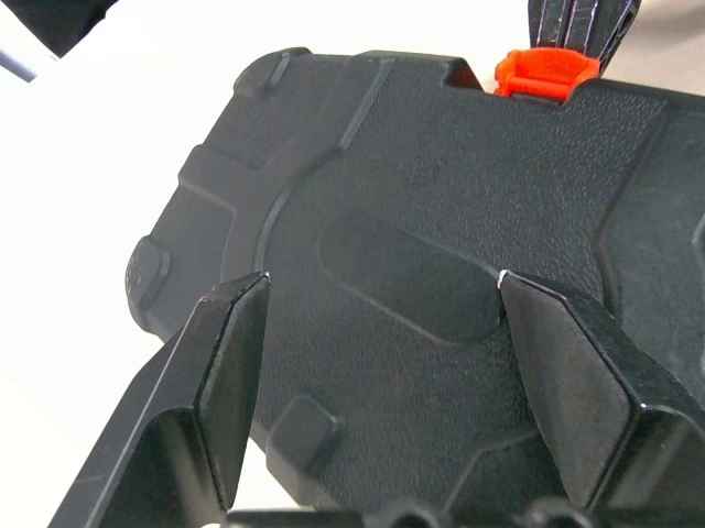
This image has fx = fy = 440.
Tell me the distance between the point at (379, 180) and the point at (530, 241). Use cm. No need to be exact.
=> Best guess: 5 cm.
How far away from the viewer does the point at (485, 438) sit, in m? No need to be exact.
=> 0.10 m, roughly.
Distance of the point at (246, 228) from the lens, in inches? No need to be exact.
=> The camera is 6 in from the point at (246, 228).
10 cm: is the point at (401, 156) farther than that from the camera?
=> Yes.
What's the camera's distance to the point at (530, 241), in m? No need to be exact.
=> Roughly 0.11 m.
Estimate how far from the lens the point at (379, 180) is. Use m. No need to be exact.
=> Roughly 0.14 m from the viewpoint.
